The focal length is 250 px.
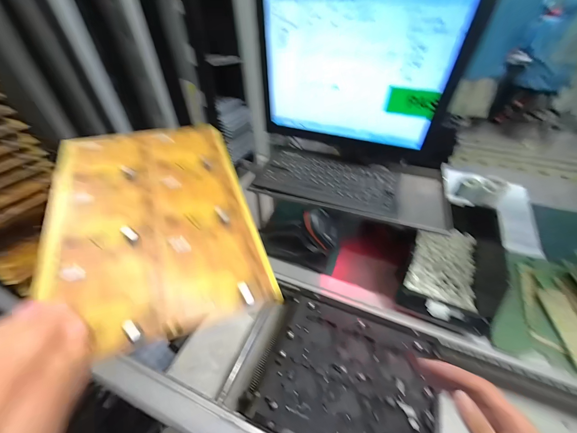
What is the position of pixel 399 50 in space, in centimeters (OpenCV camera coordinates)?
(17.4, -26.0, 39.2)

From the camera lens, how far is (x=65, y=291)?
15.7 cm

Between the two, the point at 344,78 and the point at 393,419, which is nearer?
the point at 393,419

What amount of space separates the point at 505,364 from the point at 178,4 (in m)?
0.918

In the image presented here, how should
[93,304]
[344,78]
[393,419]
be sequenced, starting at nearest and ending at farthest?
[93,304] → [393,419] → [344,78]

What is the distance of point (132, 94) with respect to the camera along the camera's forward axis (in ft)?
2.311

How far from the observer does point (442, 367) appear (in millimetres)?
285

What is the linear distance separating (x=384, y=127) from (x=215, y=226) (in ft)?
1.331

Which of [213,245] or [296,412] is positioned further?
[296,412]

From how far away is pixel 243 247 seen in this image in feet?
0.643

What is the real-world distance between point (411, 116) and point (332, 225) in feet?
0.785

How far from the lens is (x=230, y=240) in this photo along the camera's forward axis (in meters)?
0.199

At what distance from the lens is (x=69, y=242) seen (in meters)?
0.179

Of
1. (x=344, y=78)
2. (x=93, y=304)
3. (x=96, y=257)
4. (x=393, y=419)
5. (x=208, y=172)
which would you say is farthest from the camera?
(x=344, y=78)

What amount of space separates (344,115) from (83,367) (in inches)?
19.82

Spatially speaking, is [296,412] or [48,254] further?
[296,412]

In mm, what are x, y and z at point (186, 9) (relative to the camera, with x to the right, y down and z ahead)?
(-216, -437, 529)

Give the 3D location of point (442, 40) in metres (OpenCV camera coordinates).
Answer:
(0.224, -0.256, 0.363)

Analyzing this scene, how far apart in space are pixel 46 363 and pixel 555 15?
8.725 feet

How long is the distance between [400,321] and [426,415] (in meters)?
0.139

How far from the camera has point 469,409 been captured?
24.8 centimetres

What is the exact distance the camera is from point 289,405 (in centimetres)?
38.6

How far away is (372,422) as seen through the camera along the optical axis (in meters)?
0.372
